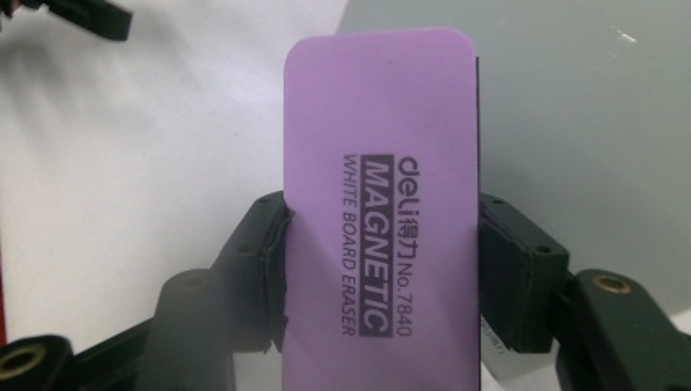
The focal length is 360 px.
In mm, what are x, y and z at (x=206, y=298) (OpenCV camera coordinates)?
(-24, 18, 62)

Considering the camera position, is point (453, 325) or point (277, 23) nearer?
point (453, 325)

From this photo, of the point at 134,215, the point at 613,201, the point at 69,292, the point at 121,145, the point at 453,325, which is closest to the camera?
the point at 453,325

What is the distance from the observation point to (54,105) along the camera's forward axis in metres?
0.258

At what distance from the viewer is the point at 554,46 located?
0.431 feet

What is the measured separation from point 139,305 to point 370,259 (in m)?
0.158

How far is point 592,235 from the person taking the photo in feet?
0.415

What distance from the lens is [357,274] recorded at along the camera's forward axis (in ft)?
0.277

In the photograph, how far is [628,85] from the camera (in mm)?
117

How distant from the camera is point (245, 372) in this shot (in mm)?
169

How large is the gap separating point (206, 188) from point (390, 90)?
0.172 meters

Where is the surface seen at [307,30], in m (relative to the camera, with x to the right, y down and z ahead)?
(-0.034, -0.149, 0.319)

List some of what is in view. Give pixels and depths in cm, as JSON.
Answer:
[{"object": "purple magnetic whiteboard eraser", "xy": [380, 202], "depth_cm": 8.5}]

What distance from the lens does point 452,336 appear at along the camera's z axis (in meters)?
0.081

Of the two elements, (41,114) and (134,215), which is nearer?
(134,215)

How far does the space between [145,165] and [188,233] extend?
0.063 meters

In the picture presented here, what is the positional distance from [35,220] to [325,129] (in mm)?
219

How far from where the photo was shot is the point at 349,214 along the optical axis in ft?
0.282
